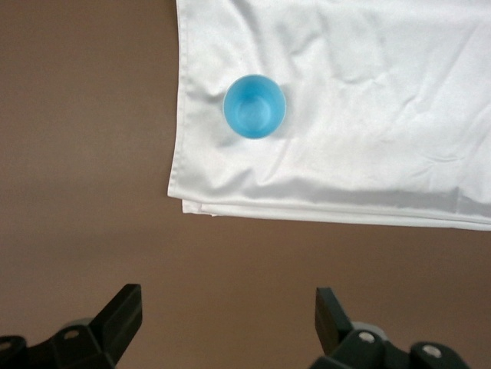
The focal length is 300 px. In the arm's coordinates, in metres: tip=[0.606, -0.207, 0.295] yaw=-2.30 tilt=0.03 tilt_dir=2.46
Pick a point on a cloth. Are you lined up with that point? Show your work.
Cloth: at (382, 138)
Spot straight below the gripper: (241, 206)
Gap right in the picture ≈ 0.212 m
Gap up in the picture ≈ 0.098 m
Picture right, in the arm's axes = (cos(yaw), sin(yaw)) = (cos(-2.30), sin(-2.30)) = (-0.666, -0.746)
Picture up, in the arm's axes = (-sin(yaw), cos(yaw)) = (0.746, -0.666)
Move = gap right × picture right + gap up × picture up = 0.212 × (-0.666, -0.746) + 0.098 × (0.746, -0.666) = (-0.068, -0.223) m
New position = tip + move = (0.606, -0.207) + (-0.068, -0.223) = (0.538, -0.430) m
Distance to move = √((-0.068)² + (-0.223)²) = 0.233 m
Lined up (within 0.02 m)? 0.233 ≥ 0.02, so no
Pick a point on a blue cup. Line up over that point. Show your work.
Blue cup: at (255, 103)
Spot straight below the gripper: (241, 206)
Gap right in the picture ≈ 0.023 m
Gap up in the picture ≈ 0.151 m
Picture right, in the arm's axes = (cos(yaw), sin(yaw)) = (cos(-2.30), sin(-2.30)) = (-0.666, -0.746)
Picture up, in the arm's axes = (-sin(yaw), cos(yaw)) = (0.746, -0.666)
Move = gap right × picture right + gap up × picture up = 0.023 × (-0.666, -0.746) + 0.151 × (0.746, -0.666) = (0.097, -0.118) m
New position = tip + move = (0.606, -0.207) + (0.097, -0.118) = (0.703, -0.325) m
Distance to move = √(0.097² + (-0.118)²) = 0.153 m
Lined up before moving (within 0.02 m)? 0.153 ≥ 0.02, so no
